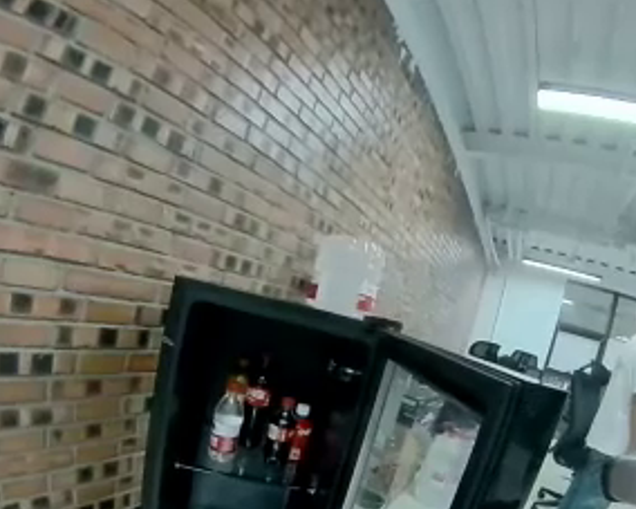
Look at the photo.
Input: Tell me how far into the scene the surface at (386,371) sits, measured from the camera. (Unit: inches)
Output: 19.8 inches
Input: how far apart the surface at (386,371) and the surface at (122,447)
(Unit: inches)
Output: 29.2 inches
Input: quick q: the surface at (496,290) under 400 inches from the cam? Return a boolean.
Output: true
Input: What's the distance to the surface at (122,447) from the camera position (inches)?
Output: 28.5 inches
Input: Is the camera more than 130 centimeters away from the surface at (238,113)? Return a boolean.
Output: false
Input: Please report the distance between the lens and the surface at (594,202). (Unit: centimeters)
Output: 325.7 centimeters
